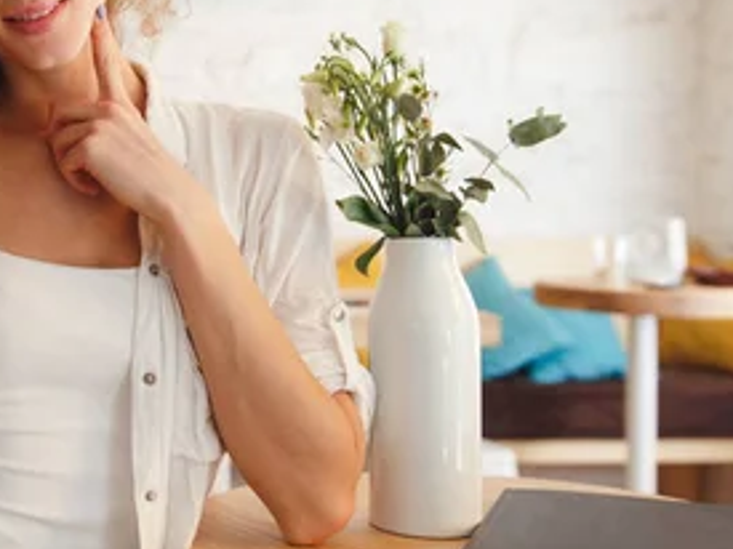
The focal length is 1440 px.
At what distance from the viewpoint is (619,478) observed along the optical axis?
413 cm

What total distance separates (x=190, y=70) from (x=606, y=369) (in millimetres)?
1393

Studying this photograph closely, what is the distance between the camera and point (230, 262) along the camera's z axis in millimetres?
1188

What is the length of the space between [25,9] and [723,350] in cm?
297

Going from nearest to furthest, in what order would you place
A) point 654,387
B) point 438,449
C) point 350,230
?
point 438,449, point 654,387, point 350,230

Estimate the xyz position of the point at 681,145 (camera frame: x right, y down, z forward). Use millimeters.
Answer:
(910, -379, 4299)

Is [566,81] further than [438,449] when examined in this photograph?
Yes

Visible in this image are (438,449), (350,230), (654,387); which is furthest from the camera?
(350,230)

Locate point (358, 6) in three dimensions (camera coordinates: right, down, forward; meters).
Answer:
(-0.02, -0.76, 4.10)

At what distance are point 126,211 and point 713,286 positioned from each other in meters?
2.20

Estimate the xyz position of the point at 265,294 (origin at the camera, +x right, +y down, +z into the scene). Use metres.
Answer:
(-0.09, 0.02, 1.28)

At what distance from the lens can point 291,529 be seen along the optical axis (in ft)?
3.89

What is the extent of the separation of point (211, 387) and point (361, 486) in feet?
0.97

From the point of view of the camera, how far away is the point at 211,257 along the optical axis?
46.3 inches

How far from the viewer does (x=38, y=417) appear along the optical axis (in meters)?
1.21

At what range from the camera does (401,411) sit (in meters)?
1.23

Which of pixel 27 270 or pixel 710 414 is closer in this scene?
pixel 27 270

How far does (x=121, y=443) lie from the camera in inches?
48.2

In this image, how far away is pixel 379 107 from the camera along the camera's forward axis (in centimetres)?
125

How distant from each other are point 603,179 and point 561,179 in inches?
5.1

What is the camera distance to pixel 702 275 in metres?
3.34

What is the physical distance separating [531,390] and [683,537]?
2.56m

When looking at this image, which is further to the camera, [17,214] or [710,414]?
[710,414]
